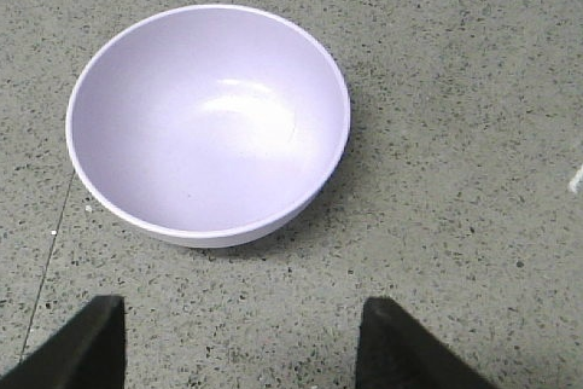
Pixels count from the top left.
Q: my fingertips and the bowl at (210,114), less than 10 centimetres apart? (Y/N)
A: N
